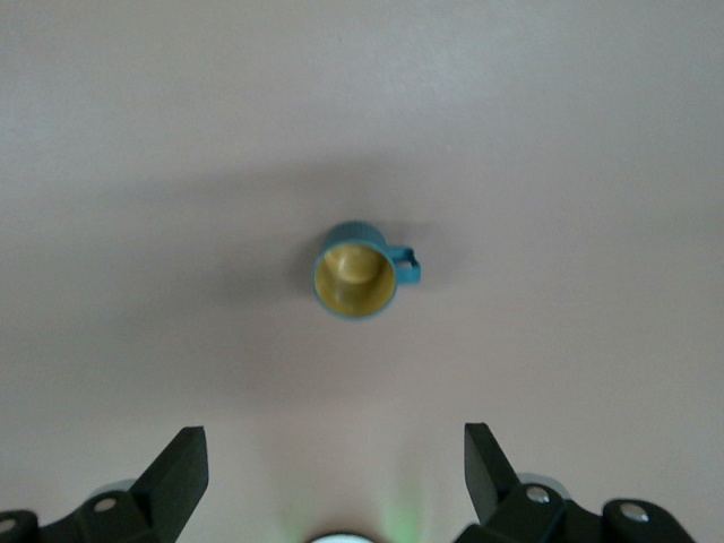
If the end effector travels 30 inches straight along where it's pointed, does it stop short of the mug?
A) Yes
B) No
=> B
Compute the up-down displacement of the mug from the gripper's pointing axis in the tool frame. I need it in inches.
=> up: 0.7 inches
